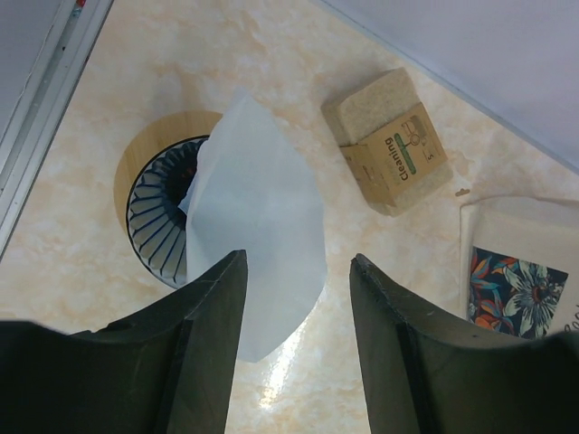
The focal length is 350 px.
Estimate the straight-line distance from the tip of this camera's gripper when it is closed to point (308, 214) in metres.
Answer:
0.037

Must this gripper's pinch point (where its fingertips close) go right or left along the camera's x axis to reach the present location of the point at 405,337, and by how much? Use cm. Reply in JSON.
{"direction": "right", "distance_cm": 2.2}

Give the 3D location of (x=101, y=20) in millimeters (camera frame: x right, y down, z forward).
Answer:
(-196, -201, 356)

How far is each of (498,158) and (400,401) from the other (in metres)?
0.528

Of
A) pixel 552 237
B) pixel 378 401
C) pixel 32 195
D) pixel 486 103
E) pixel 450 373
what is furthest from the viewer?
pixel 486 103

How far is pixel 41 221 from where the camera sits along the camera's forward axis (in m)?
0.353

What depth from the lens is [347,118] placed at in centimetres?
38.3

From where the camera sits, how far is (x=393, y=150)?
1.310 feet

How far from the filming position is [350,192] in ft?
1.468

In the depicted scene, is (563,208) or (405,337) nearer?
(405,337)

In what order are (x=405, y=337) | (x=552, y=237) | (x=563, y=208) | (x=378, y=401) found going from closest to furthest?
(x=405, y=337)
(x=378, y=401)
(x=552, y=237)
(x=563, y=208)

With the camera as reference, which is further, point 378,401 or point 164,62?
point 164,62

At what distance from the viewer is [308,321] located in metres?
0.449

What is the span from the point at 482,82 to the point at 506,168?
13.6 centimetres

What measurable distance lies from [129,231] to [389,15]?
15.05 inches

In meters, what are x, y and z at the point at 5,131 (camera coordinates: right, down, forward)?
(-0.285, -0.085, 0.346)

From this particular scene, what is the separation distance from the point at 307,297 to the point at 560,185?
557 millimetres

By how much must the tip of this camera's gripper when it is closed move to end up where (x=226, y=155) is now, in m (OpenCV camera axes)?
(-0.033, -0.049, 0.020)

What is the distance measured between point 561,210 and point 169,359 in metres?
0.498

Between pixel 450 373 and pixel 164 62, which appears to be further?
pixel 164 62

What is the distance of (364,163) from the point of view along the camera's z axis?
39.2 centimetres

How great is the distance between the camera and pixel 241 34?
39.0cm

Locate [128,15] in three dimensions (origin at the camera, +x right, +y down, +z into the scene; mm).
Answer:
(-169, -206, 357)

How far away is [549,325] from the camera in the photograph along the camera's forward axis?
1.203 ft

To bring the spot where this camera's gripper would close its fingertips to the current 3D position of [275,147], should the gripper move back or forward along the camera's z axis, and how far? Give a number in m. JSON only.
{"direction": "forward", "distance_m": 0.021}

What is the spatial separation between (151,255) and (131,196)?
0.037m

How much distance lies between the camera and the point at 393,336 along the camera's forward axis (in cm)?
7.9
